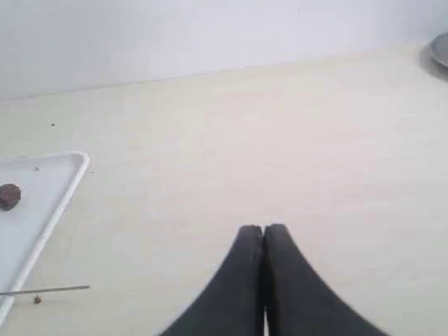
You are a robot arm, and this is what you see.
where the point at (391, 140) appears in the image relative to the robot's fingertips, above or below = above
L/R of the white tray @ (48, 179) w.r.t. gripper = left
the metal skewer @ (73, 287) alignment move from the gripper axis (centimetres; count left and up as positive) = (15, -15)
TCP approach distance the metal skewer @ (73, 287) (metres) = 0.17
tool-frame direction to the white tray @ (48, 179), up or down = down
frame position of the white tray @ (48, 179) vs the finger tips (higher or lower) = higher
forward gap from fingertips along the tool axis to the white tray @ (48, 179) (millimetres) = 309
